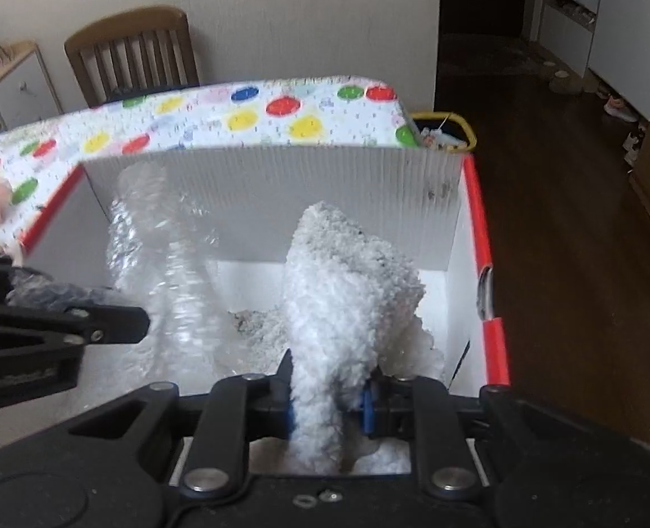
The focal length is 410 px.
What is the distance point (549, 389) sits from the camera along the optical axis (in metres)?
0.980

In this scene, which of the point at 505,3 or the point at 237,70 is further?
the point at 505,3

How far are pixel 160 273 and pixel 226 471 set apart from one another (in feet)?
0.523

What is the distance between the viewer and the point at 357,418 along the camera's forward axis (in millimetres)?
106

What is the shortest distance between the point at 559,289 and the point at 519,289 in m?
0.142

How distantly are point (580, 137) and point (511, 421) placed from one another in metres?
2.155

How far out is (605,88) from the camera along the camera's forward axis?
189.8 centimetres

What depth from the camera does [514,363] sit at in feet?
3.433

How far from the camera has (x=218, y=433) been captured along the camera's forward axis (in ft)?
0.229

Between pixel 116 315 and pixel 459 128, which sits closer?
pixel 116 315

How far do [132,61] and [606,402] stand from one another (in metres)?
1.731

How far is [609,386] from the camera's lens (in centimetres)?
95.0

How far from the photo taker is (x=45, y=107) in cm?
111.1

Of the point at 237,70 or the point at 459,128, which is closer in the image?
the point at 237,70

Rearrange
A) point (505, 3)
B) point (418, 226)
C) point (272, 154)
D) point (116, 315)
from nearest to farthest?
point (116, 315) → point (272, 154) → point (418, 226) → point (505, 3)

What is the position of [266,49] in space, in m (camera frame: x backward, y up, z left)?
(-1.156, 0.652, 0.180)

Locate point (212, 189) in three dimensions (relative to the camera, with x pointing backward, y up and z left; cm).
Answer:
(-28.9, 5.3, 8.0)

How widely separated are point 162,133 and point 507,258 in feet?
3.718

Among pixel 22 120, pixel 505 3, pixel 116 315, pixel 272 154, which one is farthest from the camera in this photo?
pixel 505 3

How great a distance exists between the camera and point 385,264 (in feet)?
0.466

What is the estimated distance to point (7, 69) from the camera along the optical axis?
2.927ft

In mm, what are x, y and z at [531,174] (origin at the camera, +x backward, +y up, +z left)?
(-1557, 368, -846)

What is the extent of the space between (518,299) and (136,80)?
4.533 feet
